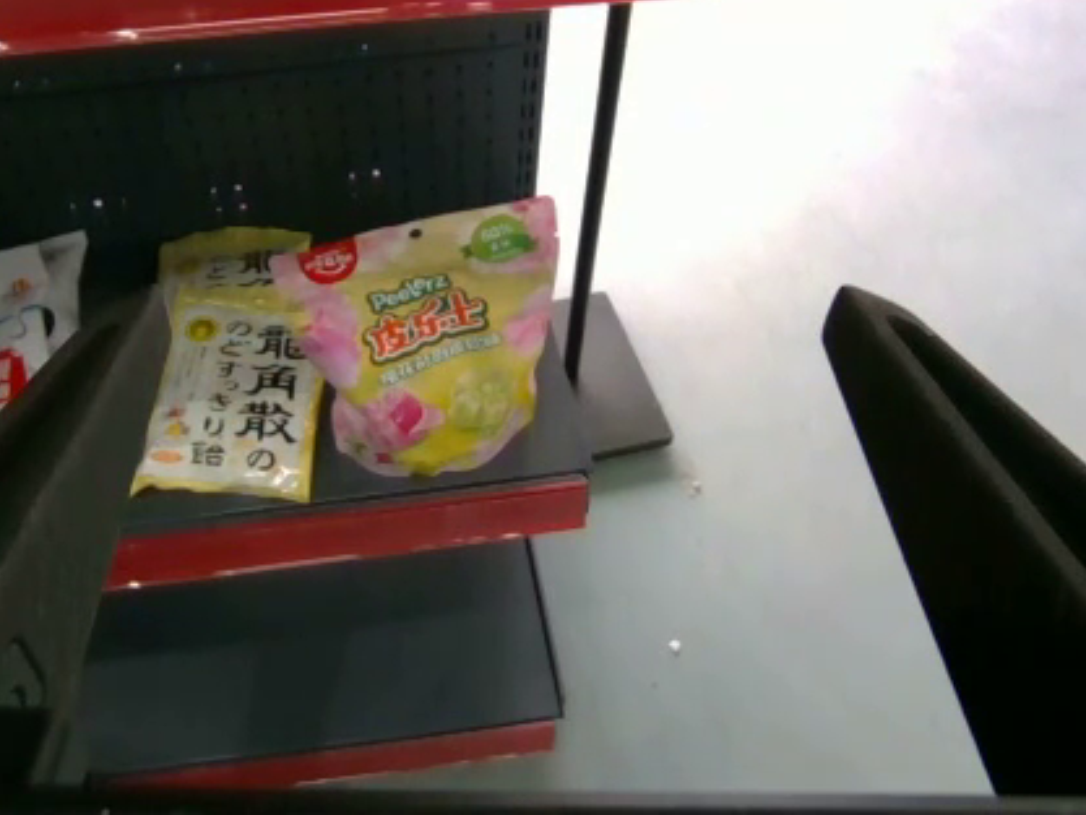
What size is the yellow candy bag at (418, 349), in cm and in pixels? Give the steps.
Physical span ~ 15.2 cm
Edge pixels: (321, 371), (548, 321)
Apparent span = sqrt((548 - 321)**2 + (371 - 321)**2) = 232 px
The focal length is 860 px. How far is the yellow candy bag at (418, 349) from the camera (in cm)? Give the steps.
Depth = focal length * physical span / apparent span = 860 * 15.2 / 232 = 56.3 cm
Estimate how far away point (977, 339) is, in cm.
135.5
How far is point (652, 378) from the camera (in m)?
1.325
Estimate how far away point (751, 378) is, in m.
1.321
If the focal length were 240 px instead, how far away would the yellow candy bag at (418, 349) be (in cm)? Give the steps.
Depth = focal length * physical span / apparent span = 240 * 15.2 / 232 = 15.7 cm
